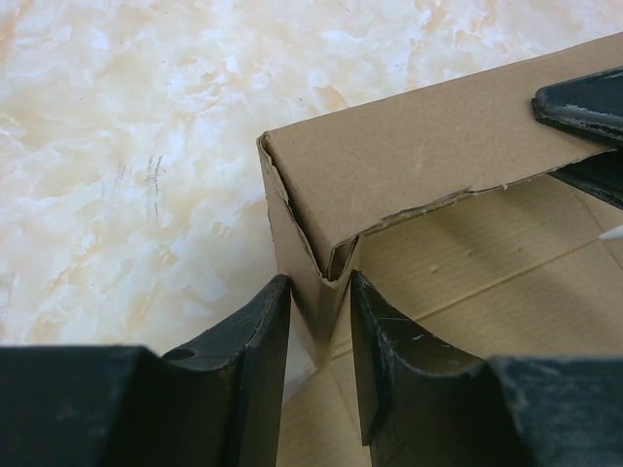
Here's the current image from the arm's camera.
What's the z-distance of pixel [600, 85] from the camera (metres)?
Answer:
It's about 0.108m away.
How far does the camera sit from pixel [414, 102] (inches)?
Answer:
Looks like 4.8in.
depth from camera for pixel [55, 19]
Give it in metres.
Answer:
The camera is 0.237m from pixel [55, 19].
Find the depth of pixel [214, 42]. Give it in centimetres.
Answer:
Roughly 24.2cm.
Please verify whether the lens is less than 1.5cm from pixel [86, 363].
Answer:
Nope.
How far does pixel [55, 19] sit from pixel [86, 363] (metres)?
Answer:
roughly 0.289m
